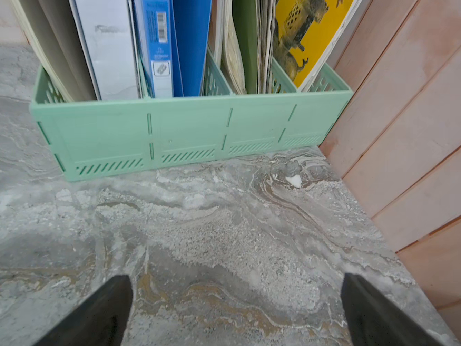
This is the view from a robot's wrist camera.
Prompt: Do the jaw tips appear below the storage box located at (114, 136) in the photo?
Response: Yes.

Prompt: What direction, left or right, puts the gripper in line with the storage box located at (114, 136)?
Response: Left.

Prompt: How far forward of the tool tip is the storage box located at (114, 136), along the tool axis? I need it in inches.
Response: 5.3 inches.

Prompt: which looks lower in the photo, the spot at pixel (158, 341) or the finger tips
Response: The spot at pixel (158, 341).

